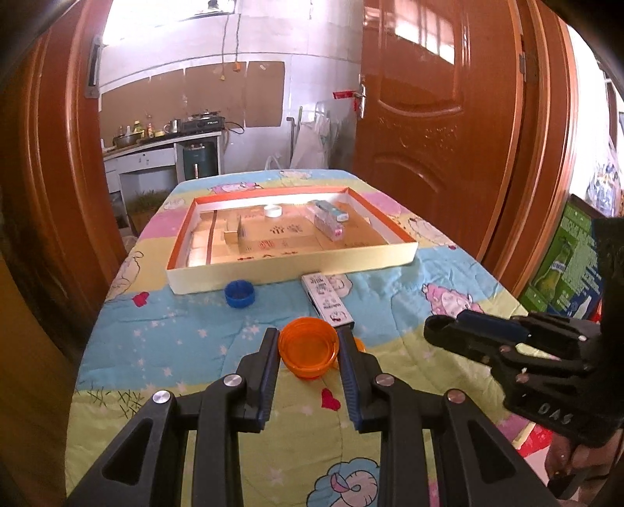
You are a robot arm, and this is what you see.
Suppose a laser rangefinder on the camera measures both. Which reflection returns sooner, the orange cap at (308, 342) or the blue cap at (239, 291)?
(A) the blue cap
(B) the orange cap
B
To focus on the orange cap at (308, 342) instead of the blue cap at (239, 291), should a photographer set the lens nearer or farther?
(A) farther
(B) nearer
B
